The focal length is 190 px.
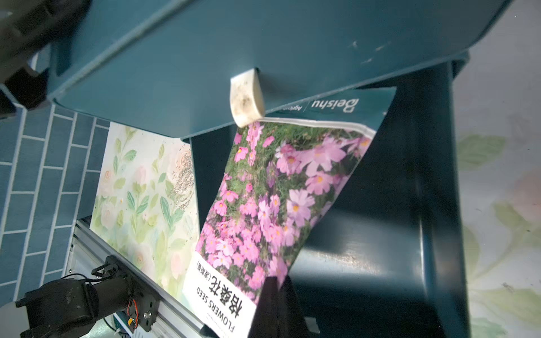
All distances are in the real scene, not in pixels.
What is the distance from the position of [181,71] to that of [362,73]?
80mm

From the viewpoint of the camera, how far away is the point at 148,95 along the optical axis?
9.3cm

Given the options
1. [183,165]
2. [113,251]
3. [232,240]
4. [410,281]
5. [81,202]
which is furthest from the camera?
[81,202]

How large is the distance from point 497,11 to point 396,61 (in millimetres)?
28

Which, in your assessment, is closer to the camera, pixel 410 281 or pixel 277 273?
pixel 277 273

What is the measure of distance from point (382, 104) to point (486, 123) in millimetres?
187

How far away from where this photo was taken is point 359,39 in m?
0.069

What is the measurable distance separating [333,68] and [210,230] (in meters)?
0.142

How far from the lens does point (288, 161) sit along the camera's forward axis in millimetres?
108

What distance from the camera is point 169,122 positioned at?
131 millimetres

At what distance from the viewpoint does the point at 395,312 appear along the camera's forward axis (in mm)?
192

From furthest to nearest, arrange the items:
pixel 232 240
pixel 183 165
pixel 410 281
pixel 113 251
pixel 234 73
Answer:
pixel 113 251, pixel 183 165, pixel 410 281, pixel 232 240, pixel 234 73

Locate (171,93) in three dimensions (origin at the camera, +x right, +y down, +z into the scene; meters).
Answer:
(-0.050, -0.037, 0.093)

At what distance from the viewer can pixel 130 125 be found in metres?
0.127

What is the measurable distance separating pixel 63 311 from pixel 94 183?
0.394 meters

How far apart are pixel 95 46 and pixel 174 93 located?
0.097ft

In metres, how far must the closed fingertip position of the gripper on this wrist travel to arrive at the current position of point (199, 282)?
0.088

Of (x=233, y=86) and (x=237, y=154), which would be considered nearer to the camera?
(x=233, y=86)

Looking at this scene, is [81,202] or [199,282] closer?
[199,282]

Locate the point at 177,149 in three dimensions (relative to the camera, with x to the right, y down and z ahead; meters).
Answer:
(-0.197, -0.047, 0.392)

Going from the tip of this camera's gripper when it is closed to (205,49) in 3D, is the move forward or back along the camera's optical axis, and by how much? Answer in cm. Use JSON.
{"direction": "back", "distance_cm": 2.6}

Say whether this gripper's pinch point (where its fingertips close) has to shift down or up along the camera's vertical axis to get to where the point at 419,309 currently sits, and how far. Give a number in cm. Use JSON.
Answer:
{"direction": "down", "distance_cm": 7.2}

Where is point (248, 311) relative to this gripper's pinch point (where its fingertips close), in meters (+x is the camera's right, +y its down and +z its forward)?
(-0.014, 0.024, 0.015)

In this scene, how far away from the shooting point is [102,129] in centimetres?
57.9

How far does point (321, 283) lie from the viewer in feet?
0.744

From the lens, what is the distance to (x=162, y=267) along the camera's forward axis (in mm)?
385

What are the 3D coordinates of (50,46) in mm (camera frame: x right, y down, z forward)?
(-103, -55, 88)
